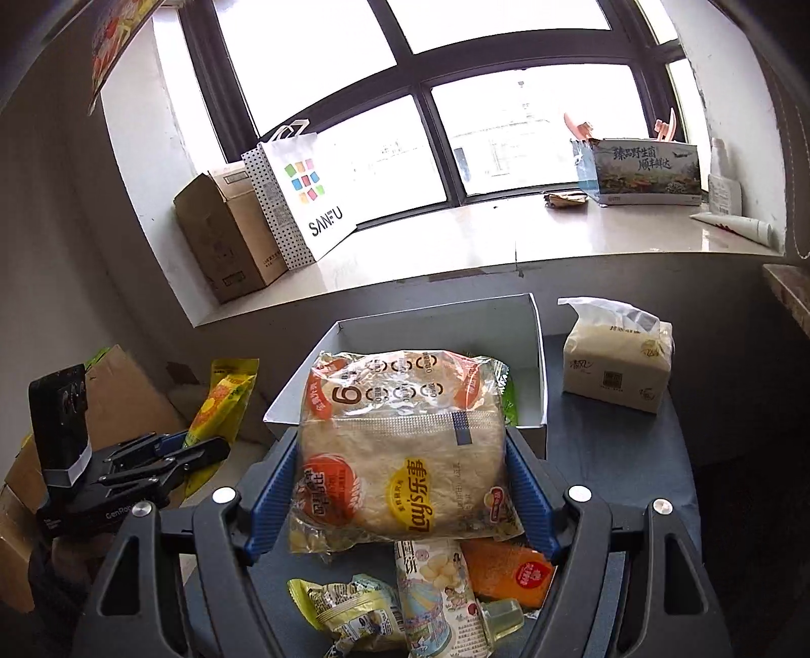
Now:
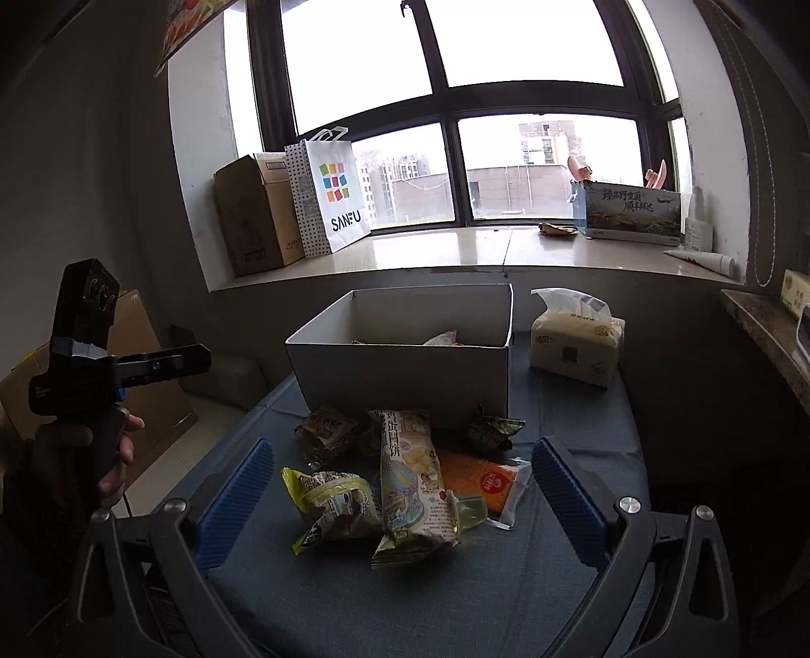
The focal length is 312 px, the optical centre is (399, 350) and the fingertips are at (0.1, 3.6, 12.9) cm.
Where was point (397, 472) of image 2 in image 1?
[416, 593]
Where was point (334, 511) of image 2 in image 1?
[352, 636]
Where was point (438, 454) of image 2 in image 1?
[464, 551]
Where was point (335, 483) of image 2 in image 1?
[348, 605]
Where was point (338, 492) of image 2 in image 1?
[352, 617]
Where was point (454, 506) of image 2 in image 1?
[486, 626]
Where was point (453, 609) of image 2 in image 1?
out of view
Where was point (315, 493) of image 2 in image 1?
[327, 616]
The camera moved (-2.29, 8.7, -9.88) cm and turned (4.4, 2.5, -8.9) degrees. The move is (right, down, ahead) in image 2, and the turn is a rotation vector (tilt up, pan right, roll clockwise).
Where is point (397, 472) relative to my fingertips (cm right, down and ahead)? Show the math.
Same point in image 1: (416, 593)
Lens distortion: too large to triangulate
Depth by eye ≈ 26.7 cm
Right of the camera ≈ -0.1 cm
Down from the camera ≈ 11.0 cm
Offset = (right, down, depth) - fingertips = (-0.1, 11.0, 26.7) - (0.1, 3.6, 12.9) = (-0.2, 7.4, 13.8) cm
Would the fingertips close on that exact spot? no
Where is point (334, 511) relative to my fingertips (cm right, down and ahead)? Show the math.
Same point in image 1: (352, 636)
Lens distortion: too large to triangulate
Depth by eye ≈ 24.4 cm
Right of the camera ≈ -5.6 cm
Down from the camera ≈ 14.2 cm
Offset = (right, down, depth) - fingertips = (-5.6, 14.2, 24.4) - (0.1, 3.6, 12.9) = (-5.7, 10.6, 11.5) cm
Would the fingertips close on that exact spot? no
